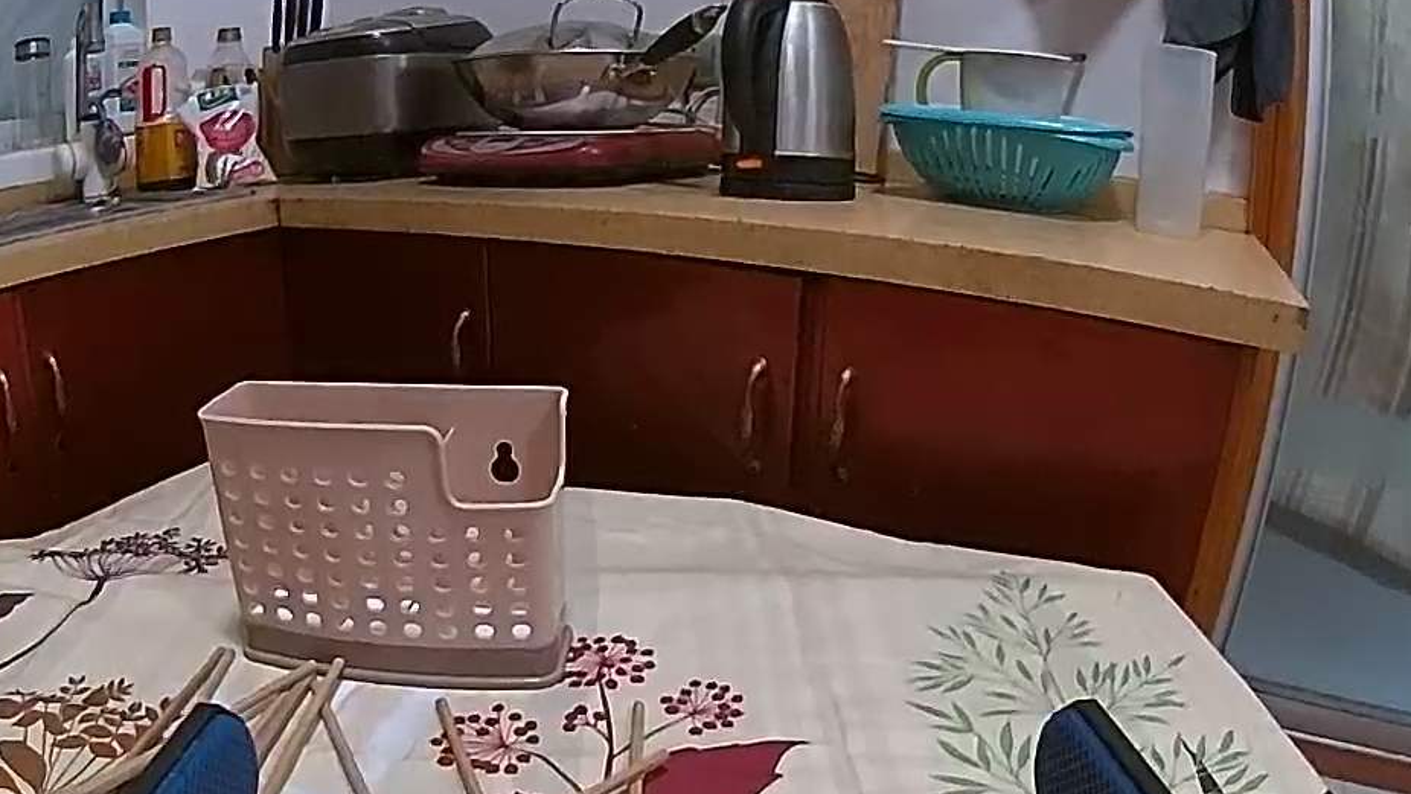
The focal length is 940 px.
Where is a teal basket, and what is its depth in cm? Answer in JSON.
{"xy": [980, 157], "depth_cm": 93.9}
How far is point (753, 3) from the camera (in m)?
0.866
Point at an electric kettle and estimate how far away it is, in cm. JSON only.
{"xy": [785, 40], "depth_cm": 88.1}
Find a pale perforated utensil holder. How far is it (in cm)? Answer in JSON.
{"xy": [387, 515], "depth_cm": 44.5}
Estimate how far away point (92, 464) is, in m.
0.949
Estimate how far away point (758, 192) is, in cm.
94.1
